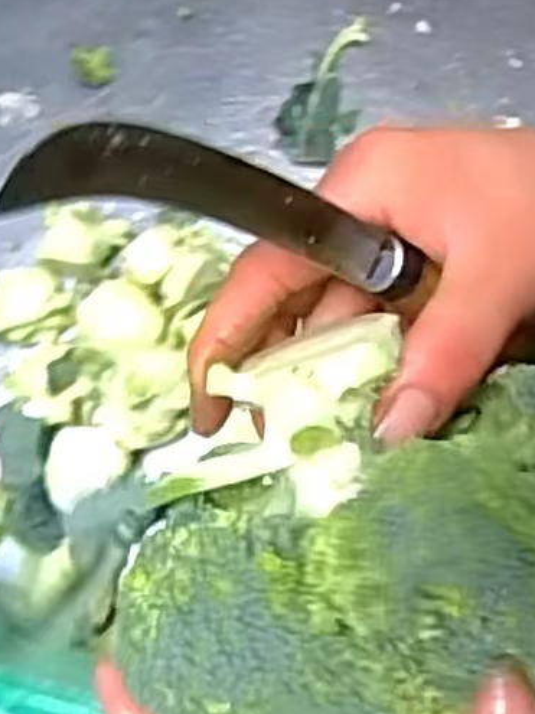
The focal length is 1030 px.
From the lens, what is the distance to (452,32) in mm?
661

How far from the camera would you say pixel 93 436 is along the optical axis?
1.970 feet

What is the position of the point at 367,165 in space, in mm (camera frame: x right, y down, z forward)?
(26, -51, 269)

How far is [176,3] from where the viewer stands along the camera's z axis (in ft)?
2.215

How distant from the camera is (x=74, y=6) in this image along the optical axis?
0.683m

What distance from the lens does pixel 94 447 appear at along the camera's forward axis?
0.599 meters

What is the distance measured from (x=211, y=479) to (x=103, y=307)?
0.360 m

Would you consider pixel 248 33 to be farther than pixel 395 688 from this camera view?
Yes

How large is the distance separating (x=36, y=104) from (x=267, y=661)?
1.707 feet

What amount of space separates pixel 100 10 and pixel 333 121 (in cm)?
17.7

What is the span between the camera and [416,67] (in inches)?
25.84

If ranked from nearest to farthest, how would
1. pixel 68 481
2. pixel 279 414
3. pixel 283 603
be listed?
1. pixel 283 603
2. pixel 279 414
3. pixel 68 481

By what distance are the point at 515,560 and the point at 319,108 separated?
0.472m

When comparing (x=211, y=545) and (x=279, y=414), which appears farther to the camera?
(x=279, y=414)

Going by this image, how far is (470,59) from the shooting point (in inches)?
25.84

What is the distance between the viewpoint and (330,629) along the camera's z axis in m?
0.222

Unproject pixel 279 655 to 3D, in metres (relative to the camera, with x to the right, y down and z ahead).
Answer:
(0.003, 0.062, 0.224)

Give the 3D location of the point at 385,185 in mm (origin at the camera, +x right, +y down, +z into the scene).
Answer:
(31, -45, 267)

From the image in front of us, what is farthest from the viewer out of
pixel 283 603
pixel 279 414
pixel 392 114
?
pixel 392 114

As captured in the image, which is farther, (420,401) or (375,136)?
(375,136)

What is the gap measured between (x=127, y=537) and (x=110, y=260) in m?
0.342

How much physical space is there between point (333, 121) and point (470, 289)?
0.421 meters

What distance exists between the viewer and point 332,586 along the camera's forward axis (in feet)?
0.749
